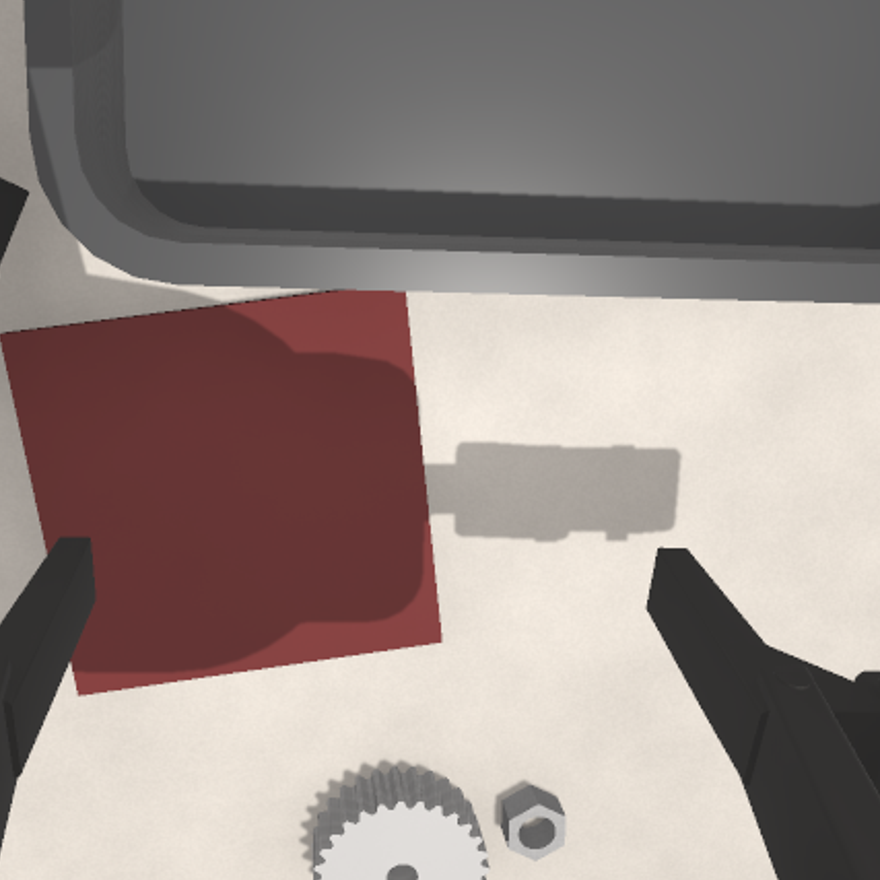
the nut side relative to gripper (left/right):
right
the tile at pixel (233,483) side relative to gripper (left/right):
left
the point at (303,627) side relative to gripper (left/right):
left
